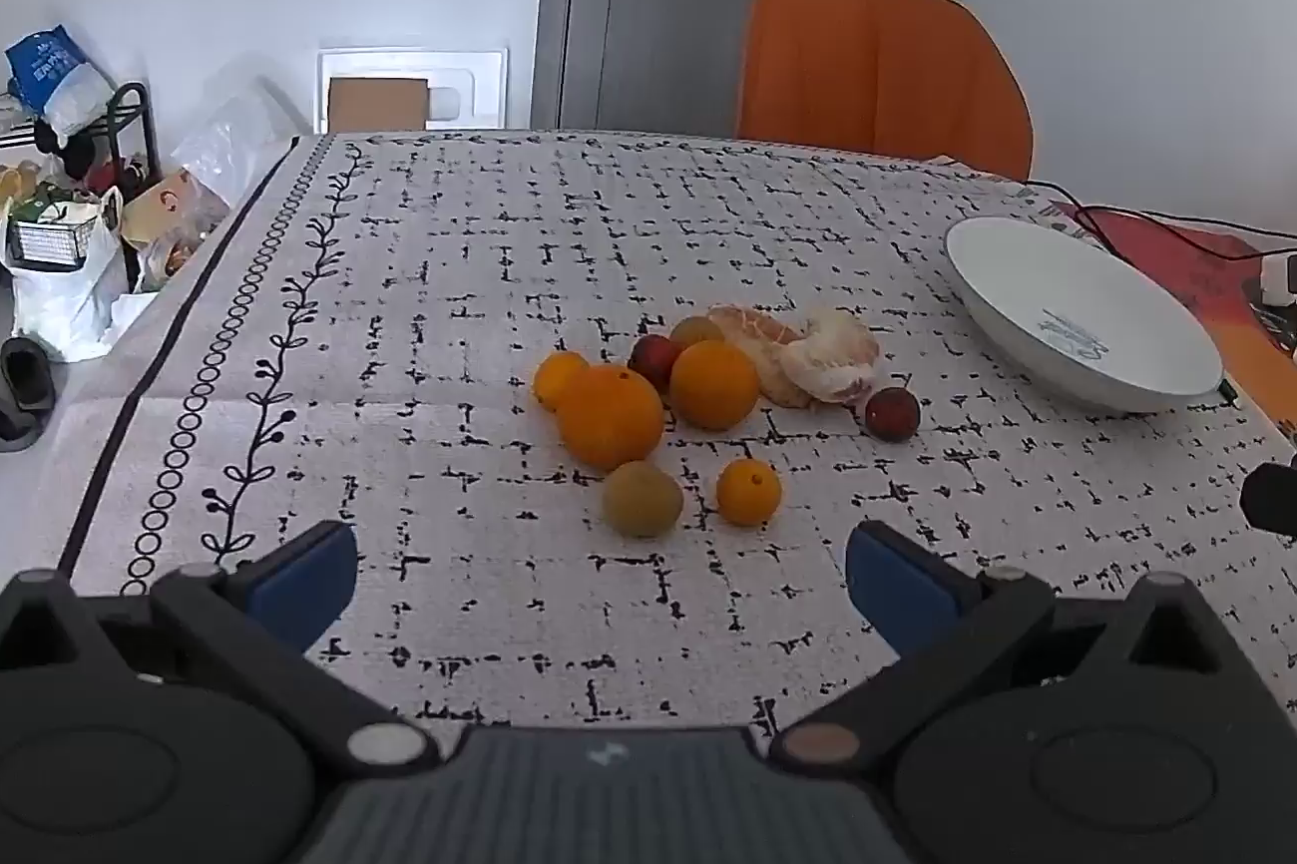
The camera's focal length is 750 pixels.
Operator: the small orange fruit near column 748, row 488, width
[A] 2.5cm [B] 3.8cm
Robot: A
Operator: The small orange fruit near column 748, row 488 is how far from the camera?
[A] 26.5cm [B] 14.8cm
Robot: A
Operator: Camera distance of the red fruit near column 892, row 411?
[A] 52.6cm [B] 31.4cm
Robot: B
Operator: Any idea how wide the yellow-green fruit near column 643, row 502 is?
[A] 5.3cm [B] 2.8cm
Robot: B
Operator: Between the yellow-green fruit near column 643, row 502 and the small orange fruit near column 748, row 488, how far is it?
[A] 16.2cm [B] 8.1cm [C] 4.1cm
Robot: C
